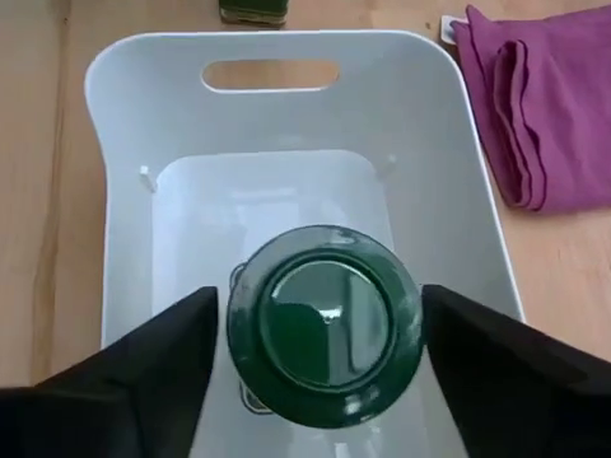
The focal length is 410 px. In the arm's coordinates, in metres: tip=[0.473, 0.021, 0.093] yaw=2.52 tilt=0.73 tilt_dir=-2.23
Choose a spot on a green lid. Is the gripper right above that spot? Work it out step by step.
Green lid: pixel (325, 317)
Spot straight below the gripper: (319, 301)
Gap right in the image ~ -0.002 m
Gap up in the image ~ -0.008 m
Image right, in the arm's axes = (cos(yaw), sin(yaw)) = (cos(2.52), sin(2.52)) = (-0.813, 0.582)
Image up, in the arm's axes = (-sin(yaw), cos(yaw)) = (-0.582, -0.813)
Move = gap right * image right + gap up * image up = -0.002 * (-0.813, 0.582) + (-0.008) * (-0.582, -0.813) = (0.006, 0.005) m
New position = tip + move = (0.473, 0.021) + (0.006, 0.005) = (0.479, 0.026) m
Distance to move = sqrt(0.006**2 + 0.005**2) = 0.008 m
Lined up (within 0.02 m)? 0.008 < 0.02, so yes
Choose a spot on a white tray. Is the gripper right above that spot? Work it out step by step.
White tray: pixel (241, 166)
Spot straight below the gripper: (319, 301)
Gap right in the image ~ -0.029 m
Gap up in the image ~ 0.092 m
Image right, in the arm's axes = (cos(yaw), sin(yaw)) = (cos(2.52), sin(2.52)) = (-0.813, 0.582)
Image up, in the arm's axes = (-sin(yaw), cos(yaw)) = (-0.582, -0.813)
Move = gap right * image right + gap up * image up = -0.029 * (-0.813, 0.582) + 0.092 * (-0.582, -0.813) = (-0.030, -0.092) m
New position = tip + move = (0.473, 0.021) + (-0.030, -0.092) = (0.443, -0.071) m
Distance to move = sqrt((-0.030)**2 + (-0.092)**2) = 0.097 m
Lined up (within 0.02 m)? 0.097 >= 0.02, so no
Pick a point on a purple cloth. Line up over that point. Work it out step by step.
Purple cloth: pixel (577, 75)
Spot straight below the gripper: (319, 301)
Gap right in the image ~ 0.168 m
Gap up in the image ~ 0.152 m
Image right, in the arm's axes = (cos(yaw), sin(yaw)) = (cos(2.52), sin(2.52)) = (-0.813, 0.582)
Image up, in the arm's axes = (-sin(yaw), cos(yaw)) = (-0.582, -0.813)
Move = gap right * image right + gap up * image up = 0.168 * (-0.813, 0.582) + 0.152 * (-0.582, -0.813) = (-0.225, -0.026) m
New position = tip + move = (0.473, 0.021) + (-0.225, -0.026) = (0.248, -0.005) m
Distance to move = sqrt((-0.225)**2 + (-0.026)**2) = 0.226 m
Lined up before moving (within 0.02 m)? 0.226 >= 0.02, so no
